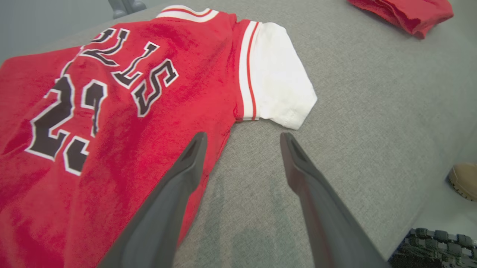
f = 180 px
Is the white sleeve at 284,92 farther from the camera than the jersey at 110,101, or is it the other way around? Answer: the white sleeve
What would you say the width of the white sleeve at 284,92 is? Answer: 6.6 cm
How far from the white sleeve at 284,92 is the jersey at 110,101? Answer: 16.1 cm
